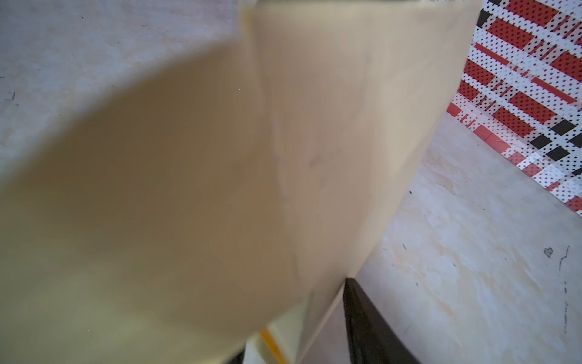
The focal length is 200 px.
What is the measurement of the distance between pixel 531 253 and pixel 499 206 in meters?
0.064

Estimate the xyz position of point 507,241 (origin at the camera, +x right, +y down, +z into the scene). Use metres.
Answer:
(0.269, 0.077, 0.258)

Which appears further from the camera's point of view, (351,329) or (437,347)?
(437,347)

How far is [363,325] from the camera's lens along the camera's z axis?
0.070 m

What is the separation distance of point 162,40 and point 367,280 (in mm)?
419

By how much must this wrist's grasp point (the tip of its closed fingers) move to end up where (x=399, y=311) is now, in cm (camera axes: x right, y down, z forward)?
(9.2, 5.8, 8.2)

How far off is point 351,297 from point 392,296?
0.132 m

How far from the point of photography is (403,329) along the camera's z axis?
6.65 inches

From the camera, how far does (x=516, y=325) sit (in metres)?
0.196

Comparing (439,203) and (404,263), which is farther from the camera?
(439,203)

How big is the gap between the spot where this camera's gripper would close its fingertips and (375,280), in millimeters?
125

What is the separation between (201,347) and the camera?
0.127 metres

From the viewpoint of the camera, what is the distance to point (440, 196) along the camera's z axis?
10.84 inches

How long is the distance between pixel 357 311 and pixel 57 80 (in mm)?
354

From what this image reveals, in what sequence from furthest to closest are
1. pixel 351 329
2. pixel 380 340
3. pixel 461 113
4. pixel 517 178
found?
pixel 461 113
pixel 517 178
pixel 351 329
pixel 380 340

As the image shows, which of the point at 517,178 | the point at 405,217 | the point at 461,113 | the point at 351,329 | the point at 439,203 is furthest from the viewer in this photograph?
the point at 461,113

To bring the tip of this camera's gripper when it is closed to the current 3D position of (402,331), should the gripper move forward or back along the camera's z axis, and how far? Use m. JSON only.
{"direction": "forward", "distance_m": 0.073}

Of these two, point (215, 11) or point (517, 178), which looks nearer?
point (517, 178)

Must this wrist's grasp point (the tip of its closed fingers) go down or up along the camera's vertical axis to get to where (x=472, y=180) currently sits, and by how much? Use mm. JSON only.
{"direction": "up", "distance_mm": 45}

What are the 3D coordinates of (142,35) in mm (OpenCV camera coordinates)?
(-236, -205, 314)

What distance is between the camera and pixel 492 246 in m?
0.247

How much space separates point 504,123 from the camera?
0.419 m

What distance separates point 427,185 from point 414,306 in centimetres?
15.9

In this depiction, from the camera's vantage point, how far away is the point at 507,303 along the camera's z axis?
0.682ft

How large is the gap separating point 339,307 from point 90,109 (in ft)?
1.001

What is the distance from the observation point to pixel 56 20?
28.2 cm

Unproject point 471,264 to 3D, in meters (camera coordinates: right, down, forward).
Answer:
(0.195, 0.090, 0.225)
